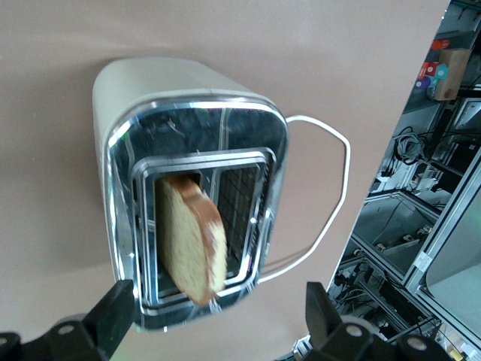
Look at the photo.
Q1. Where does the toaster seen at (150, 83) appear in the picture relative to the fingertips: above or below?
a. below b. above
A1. b. above

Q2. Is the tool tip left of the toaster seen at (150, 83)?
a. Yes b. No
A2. b. No

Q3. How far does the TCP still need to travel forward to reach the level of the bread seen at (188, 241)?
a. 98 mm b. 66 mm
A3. b. 66 mm

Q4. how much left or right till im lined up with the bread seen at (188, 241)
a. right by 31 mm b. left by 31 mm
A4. b. left by 31 mm

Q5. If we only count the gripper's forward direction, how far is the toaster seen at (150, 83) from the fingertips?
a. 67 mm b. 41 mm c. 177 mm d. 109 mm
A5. a. 67 mm

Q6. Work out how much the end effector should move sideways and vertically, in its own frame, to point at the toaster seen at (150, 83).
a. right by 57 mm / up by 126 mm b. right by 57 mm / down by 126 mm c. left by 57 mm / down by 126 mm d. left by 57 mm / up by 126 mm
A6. d. left by 57 mm / up by 126 mm

